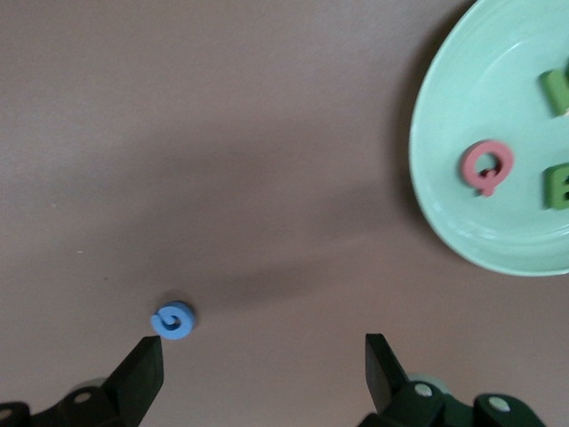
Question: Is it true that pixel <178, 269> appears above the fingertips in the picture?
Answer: Yes

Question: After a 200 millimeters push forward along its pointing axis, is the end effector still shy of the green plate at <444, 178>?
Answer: No

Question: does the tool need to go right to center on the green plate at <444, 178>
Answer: Yes

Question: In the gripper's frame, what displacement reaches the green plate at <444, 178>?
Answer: Right 121 millimeters, then up 76 millimeters, then forward 81 millimeters

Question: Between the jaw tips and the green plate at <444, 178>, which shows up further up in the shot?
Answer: The green plate at <444, 178>

